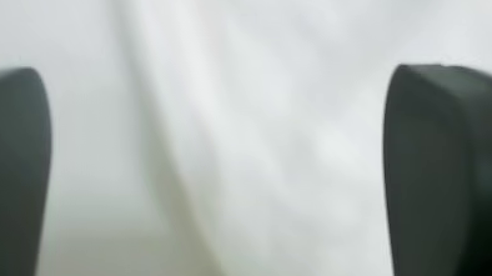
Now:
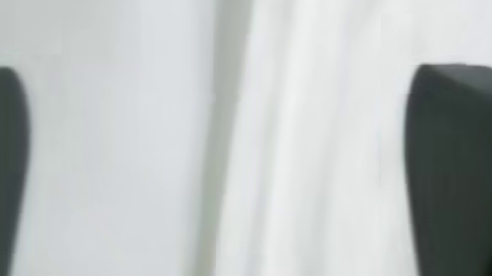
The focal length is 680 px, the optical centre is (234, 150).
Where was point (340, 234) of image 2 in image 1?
out of view
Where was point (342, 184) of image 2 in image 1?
out of view
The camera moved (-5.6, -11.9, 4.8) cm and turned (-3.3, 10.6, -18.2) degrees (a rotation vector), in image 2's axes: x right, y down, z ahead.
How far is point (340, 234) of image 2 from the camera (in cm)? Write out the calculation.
In image 1: out of view, so can't triangulate
Estimated depth ≈ 20.4 cm
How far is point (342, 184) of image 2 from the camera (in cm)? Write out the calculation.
In image 1: out of view, so can't triangulate
Estimated depth ≈ 20.5 cm
